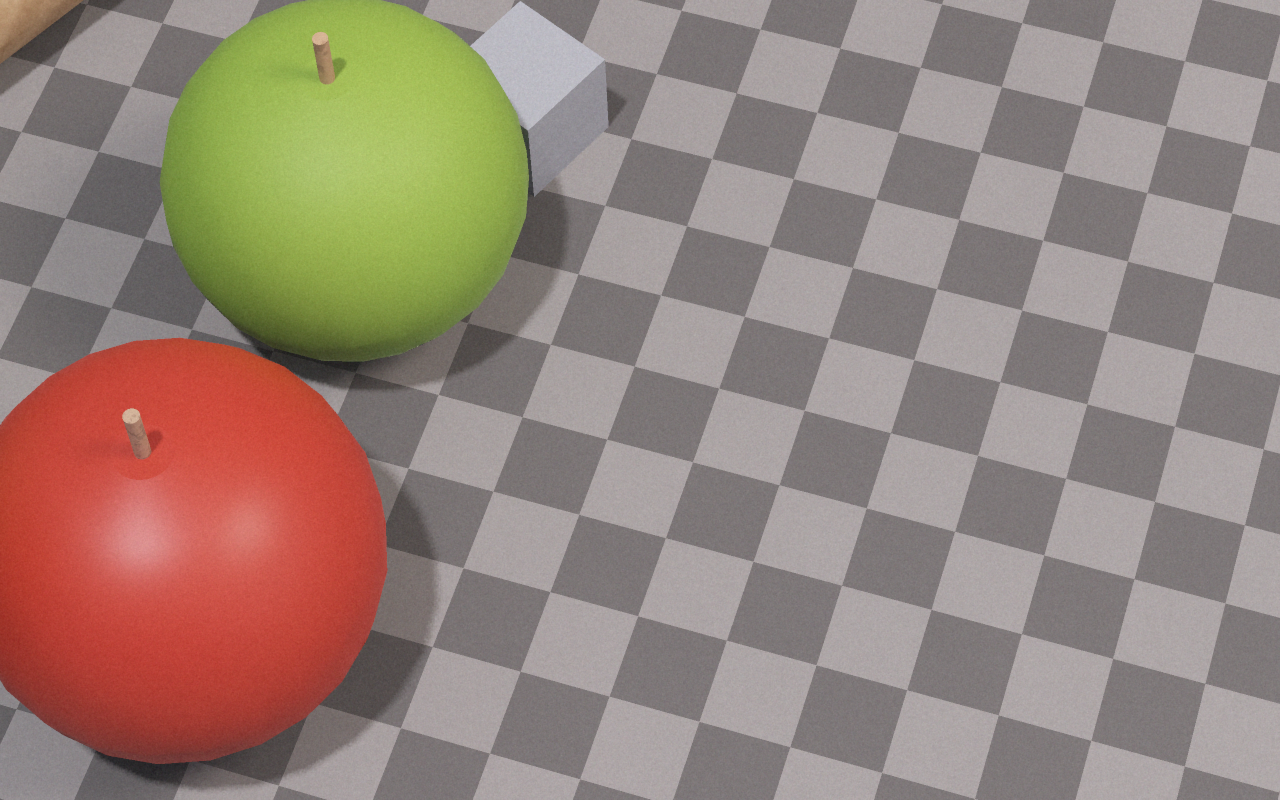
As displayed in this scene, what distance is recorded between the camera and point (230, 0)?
1.851ft

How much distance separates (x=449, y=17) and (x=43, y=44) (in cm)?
7.4

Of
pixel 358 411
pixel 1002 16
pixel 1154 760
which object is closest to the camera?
pixel 1154 760

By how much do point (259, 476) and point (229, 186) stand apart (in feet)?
0.191

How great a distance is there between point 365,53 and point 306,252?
1.32 inches

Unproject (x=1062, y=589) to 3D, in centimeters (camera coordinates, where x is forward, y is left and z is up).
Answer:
(49.8, -6.8, -3.1)

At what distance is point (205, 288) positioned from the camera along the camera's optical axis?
0.500 m

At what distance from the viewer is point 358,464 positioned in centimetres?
46.5

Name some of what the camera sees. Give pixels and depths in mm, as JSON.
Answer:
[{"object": "cube", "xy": [547, 89], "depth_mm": 528}]

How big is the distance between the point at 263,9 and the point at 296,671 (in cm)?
15.7

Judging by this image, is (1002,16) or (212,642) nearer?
(212,642)

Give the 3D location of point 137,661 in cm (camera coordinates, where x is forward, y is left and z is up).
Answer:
(44.3, 7.2, -3.7)

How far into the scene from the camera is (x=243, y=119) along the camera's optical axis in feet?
1.591

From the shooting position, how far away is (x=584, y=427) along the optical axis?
516 mm

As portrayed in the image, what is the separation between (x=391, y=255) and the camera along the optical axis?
0.484 meters

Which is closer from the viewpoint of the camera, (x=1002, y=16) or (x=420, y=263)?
(x=420, y=263)

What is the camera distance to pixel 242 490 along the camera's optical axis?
0.446m

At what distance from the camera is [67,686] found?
1.471ft
